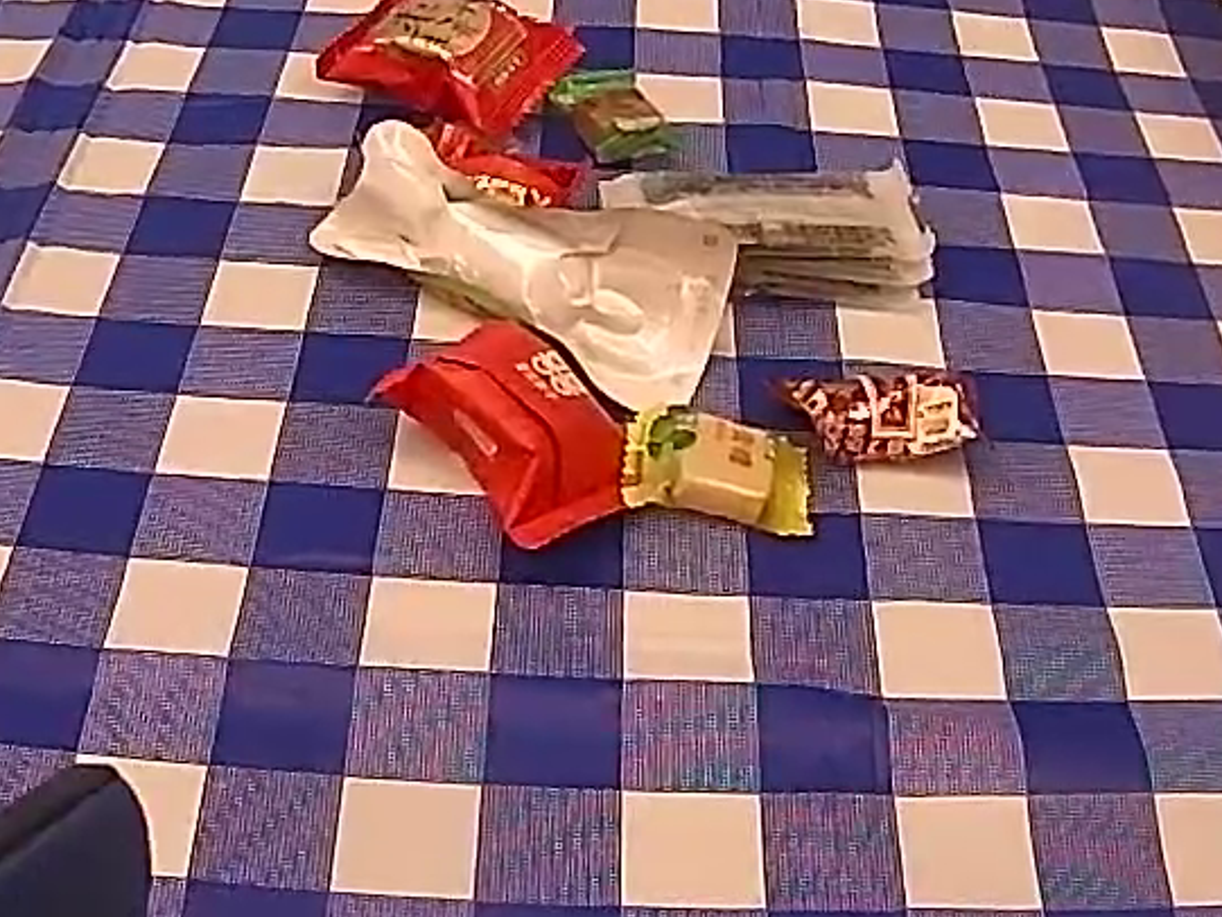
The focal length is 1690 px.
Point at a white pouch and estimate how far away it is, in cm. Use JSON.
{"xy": [626, 294], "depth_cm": 43.0}
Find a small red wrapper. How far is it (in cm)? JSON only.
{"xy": [464, 59], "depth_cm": 49.2}
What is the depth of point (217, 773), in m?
0.328
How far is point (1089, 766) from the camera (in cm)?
34.8
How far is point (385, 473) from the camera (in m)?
0.395
